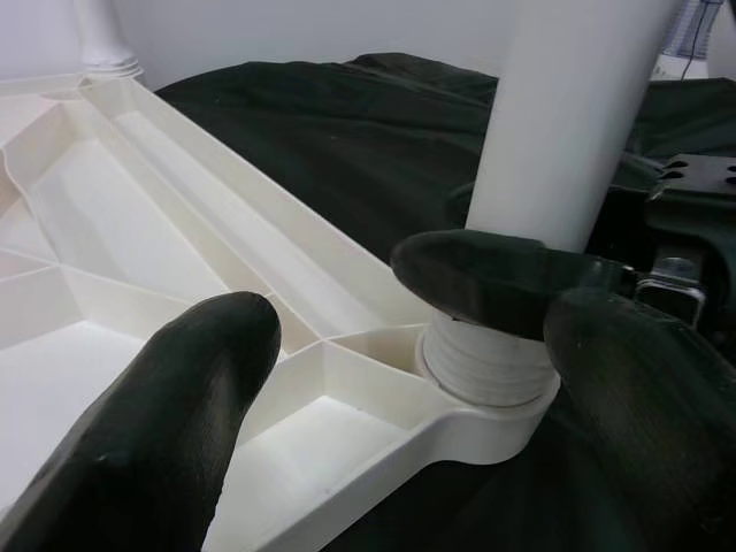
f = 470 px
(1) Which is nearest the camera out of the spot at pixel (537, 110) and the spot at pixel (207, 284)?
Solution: the spot at pixel (537, 110)
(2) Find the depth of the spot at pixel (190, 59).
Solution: 466mm
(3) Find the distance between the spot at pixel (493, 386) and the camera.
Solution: 150mm
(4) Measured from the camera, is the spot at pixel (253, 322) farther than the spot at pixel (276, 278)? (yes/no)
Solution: no
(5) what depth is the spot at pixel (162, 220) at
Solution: 264mm
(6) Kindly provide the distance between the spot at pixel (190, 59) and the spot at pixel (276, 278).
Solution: 346mm
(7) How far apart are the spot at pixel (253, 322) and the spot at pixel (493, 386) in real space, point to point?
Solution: 92mm
